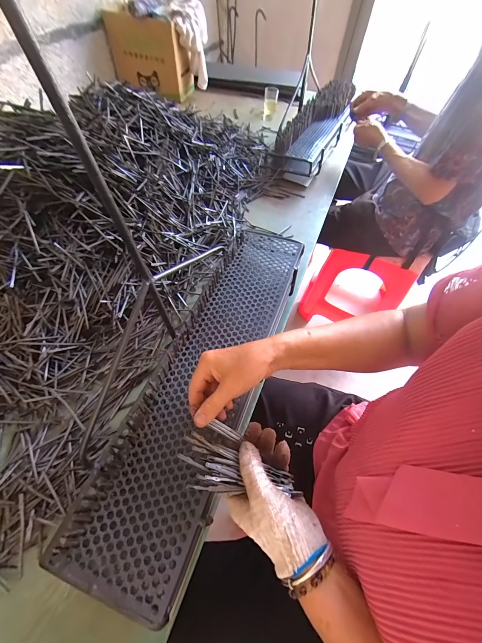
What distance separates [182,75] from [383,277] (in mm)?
1217

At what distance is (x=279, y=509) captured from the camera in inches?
10.25

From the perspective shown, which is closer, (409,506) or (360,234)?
(409,506)

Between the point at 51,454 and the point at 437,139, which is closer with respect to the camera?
the point at 51,454

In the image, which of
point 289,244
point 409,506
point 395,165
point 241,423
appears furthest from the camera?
point 395,165

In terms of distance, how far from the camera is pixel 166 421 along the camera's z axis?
0.36 m

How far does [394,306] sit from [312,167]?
63.8 centimetres

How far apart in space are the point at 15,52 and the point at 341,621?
1.53 metres

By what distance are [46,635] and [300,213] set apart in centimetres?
93.1

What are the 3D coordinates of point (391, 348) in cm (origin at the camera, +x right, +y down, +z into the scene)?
(20.9, 3.8, 37.0)

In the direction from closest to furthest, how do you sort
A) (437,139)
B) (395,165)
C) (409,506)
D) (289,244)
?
(409,506) < (289,244) < (437,139) < (395,165)

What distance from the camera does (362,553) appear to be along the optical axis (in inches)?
10.24

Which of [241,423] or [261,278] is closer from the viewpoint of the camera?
[241,423]

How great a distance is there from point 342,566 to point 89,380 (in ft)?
1.46

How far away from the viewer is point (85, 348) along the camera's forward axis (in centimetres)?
50.0

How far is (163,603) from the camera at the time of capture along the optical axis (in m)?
0.26

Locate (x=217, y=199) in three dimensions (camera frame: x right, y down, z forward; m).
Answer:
(-0.066, -0.338, 0.737)

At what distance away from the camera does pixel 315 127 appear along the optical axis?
88.9 centimetres

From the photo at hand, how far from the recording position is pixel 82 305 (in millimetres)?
495

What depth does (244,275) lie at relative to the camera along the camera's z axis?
0.52 meters

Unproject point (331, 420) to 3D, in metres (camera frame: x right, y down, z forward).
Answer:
(0.152, 0.167, 0.446)

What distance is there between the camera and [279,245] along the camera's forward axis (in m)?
0.56

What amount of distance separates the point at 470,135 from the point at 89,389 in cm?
89.2
